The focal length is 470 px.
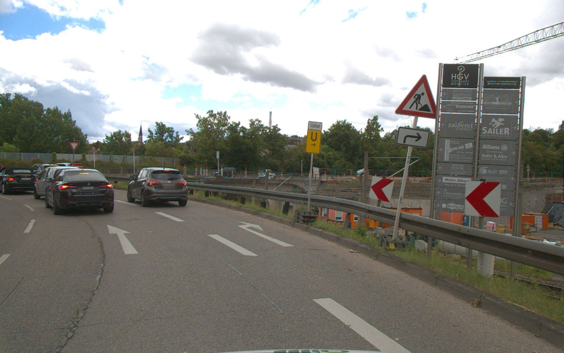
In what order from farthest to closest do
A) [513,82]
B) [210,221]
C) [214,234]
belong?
[210,221]
[214,234]
[513,82]

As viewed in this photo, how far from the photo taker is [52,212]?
666 inches

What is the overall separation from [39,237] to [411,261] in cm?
828

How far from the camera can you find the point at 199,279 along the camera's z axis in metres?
6.76

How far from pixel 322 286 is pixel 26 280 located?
162 inches

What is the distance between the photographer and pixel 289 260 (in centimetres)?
825

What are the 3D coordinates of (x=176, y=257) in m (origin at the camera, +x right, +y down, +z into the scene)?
(-1.96, 1.42, 8.42)

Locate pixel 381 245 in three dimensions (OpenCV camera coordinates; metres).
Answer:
(1.85, 1.34, 9.29)

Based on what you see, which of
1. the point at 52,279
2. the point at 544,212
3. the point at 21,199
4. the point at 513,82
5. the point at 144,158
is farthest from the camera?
the point at 544,212

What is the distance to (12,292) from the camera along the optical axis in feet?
19.8

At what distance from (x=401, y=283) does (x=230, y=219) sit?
8828 millimetres

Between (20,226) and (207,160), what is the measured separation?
65.6 m

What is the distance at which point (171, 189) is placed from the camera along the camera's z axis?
61.0 ft

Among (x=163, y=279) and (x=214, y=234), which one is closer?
(x=163, y=279)

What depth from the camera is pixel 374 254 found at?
28.5ft

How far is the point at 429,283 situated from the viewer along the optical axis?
6.73 metres

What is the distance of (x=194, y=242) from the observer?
10.2m

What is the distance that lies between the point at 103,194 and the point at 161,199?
9.13ft

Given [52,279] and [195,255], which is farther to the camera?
[195,255]

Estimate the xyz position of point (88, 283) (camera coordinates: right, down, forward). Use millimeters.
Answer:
(-2748, 1445, 6567)

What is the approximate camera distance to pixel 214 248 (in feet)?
30.9

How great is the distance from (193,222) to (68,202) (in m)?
4.34
